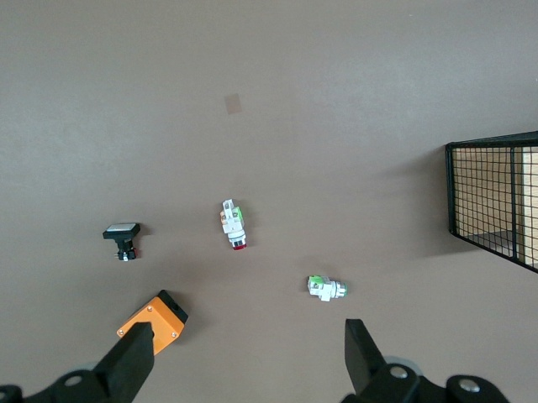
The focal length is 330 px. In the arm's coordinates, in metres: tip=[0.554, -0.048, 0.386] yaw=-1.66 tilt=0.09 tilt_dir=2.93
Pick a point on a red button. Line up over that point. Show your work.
Red button: pixel (234, 224)
Where the gripper would land: (268, 201)
Offset right in the image ≈ -0.054 m
Offset up in the image ≈ -0.030 m
Image right, in the arm's axes = (cos(yaw), sin(yaw)) = (cos(-1.66), sin(-1.66)) = (-0.089, -0.996)
Image up, in the arm's axes = (-sin(yaw), cos(yaw)) = (0.996, -0.089)
Move = offset right * image right + offset up * image up = -0.054 * (-0.089, -0.996) + (-0.030) * (0.996, -0.089) = (-0.025, 0.056) m
Target = tip + move = (0.554, -0.048) + (-0.025, 0.056) = (0.529, 0.008) m
Length of the move = sqrt((-0.025)^2 + 0.056^2) = 0.061 m
Already lined up (within 0.02 m)? 0.061 >= 0.02, so no
